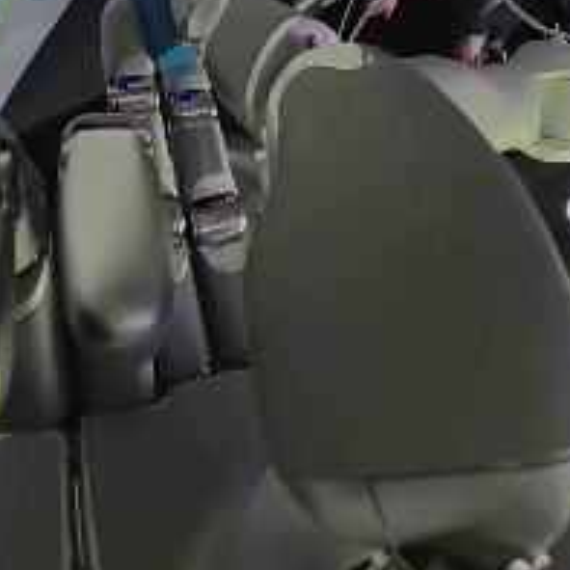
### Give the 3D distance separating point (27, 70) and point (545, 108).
53.8 centimeters.

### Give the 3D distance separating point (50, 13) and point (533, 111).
47.4 centimeters.

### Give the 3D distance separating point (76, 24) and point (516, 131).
44.7 centimeters.

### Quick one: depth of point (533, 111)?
35.4 centimeters.

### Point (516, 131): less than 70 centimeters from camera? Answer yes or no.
Yes.

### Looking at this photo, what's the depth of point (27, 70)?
27.8 centimeters.

